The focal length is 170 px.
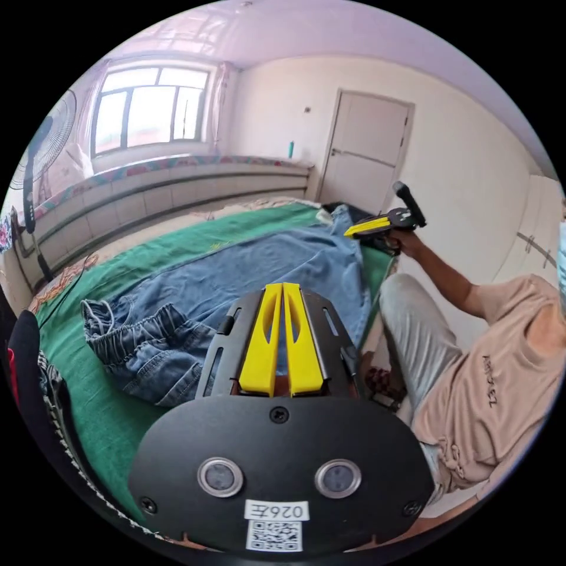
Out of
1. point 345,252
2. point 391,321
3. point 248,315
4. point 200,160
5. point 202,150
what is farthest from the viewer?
point 202,150

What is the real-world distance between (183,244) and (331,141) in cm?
273.1

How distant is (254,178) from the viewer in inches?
63.18

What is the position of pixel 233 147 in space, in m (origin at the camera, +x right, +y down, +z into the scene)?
(-1.078, -2.979, 2.670)

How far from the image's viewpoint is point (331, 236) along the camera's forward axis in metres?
0.685

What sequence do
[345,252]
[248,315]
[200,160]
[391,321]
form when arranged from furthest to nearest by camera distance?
1. [200,160]
2. [345,252]
3. [391,321]
4. [248,315]

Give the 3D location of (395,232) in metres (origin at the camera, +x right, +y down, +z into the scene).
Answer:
(0.262, -0.131, 0.329)

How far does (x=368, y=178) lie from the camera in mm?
1970

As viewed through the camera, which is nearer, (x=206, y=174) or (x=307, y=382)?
(x=307, y=382)

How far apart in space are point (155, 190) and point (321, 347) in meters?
1.442

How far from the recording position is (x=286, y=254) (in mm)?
554

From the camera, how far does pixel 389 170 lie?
1.737 meters

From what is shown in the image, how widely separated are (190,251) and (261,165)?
1.637 metres

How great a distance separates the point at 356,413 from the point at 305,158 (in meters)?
3.134

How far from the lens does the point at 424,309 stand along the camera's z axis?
0.345 meters

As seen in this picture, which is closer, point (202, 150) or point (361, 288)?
point (361, 288)

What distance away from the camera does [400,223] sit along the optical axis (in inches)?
12.09

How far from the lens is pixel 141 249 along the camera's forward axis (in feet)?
1.510

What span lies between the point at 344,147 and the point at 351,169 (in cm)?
37.8

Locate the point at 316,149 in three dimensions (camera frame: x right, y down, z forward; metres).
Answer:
(0.526, -2.220, 2.092)

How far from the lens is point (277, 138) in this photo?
2233 millimetres

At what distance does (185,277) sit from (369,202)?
268.3cm

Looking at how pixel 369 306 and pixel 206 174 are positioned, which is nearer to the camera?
pixel 369 306
